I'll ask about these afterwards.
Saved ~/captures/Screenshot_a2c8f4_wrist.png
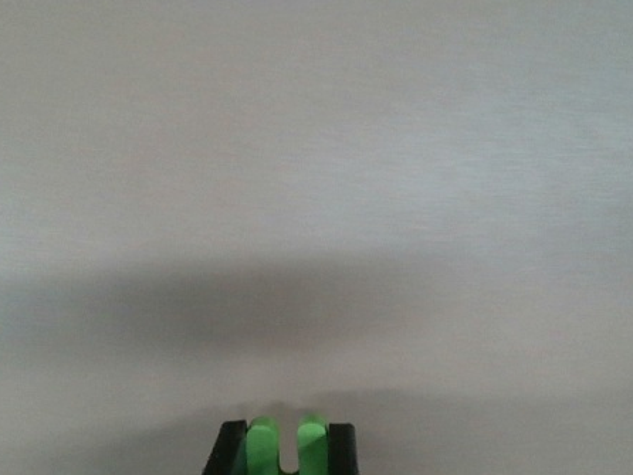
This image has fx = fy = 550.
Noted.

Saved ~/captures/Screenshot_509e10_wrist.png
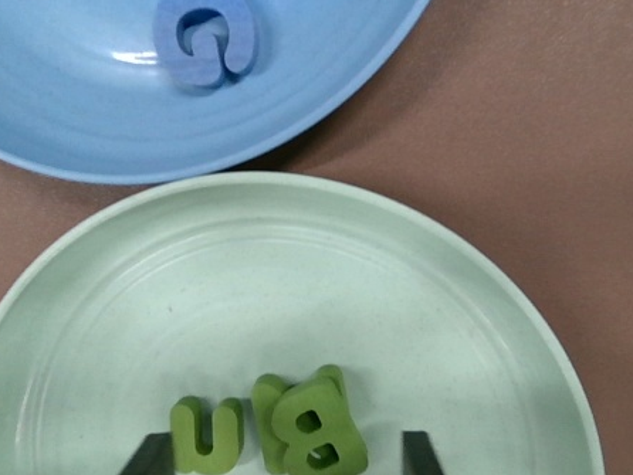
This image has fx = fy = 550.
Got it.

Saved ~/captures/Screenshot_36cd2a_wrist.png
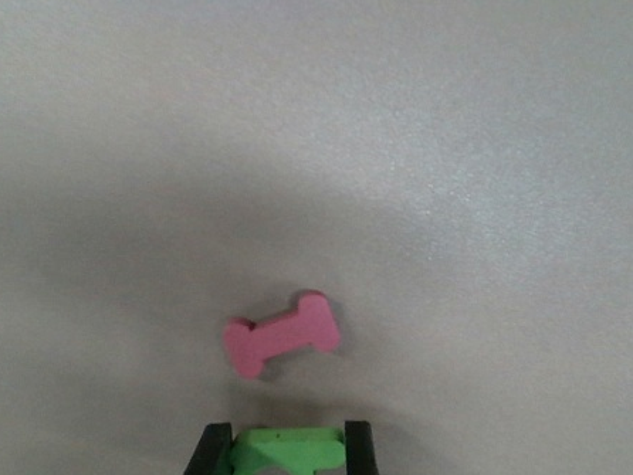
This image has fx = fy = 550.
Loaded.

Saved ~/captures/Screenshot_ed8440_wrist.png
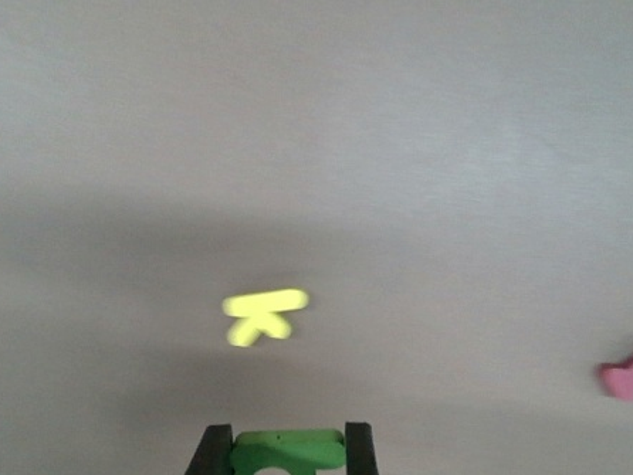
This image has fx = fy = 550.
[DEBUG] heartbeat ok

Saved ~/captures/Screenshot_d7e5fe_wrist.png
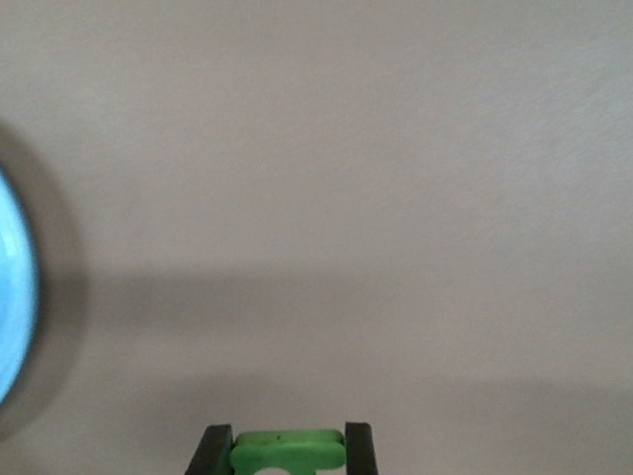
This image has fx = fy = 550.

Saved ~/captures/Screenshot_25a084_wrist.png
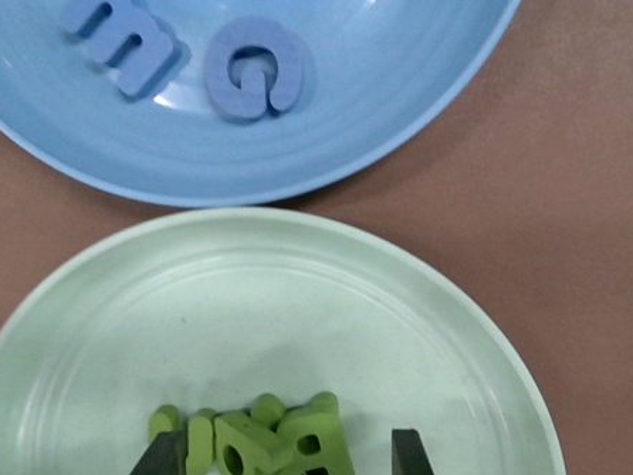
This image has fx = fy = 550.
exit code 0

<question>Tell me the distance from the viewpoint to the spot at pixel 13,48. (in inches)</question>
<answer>7.2 inches</answer>
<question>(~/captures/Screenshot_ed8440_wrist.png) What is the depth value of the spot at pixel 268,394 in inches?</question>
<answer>9.7 inches</answer>
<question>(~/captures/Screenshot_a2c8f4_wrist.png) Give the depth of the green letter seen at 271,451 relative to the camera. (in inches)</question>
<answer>5.7 inches</answer>
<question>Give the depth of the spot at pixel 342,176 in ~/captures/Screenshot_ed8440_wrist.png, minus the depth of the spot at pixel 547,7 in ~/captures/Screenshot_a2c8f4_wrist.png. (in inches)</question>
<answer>2.5 inches</answer>
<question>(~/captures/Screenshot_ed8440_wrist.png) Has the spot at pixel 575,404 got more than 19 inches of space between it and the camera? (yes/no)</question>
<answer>no</answer>
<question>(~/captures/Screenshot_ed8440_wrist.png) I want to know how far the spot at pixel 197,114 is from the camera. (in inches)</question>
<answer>9.4 inches</answer>
